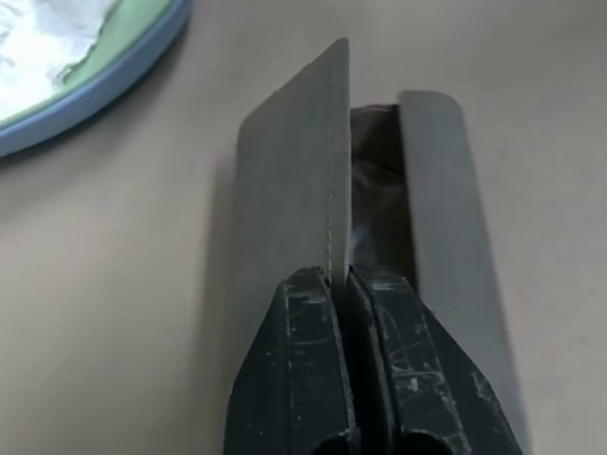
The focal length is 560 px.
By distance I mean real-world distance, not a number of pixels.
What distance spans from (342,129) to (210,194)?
0.076 metres

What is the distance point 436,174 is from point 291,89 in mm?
44

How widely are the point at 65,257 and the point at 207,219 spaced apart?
5.1cm

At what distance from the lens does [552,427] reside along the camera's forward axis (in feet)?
0.459

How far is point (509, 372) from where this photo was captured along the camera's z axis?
0.463 feet

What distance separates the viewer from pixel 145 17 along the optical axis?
227 millimetres

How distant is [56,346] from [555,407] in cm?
14.4

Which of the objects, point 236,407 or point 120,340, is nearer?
point 236,407

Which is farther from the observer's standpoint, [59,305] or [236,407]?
[59,305]

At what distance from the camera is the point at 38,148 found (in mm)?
210

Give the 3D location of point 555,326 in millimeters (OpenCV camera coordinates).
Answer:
(67, 27, 151)

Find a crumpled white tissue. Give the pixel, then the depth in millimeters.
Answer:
[17,17], 223 millimeters

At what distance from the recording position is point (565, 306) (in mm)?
153

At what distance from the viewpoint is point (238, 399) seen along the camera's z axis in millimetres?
66

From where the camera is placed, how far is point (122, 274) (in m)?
0.179

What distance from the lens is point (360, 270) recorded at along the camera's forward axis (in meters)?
0.092

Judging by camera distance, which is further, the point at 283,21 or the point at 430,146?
the point at 283,21

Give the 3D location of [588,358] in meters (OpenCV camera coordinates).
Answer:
(0.074, 0.034, 0.147)
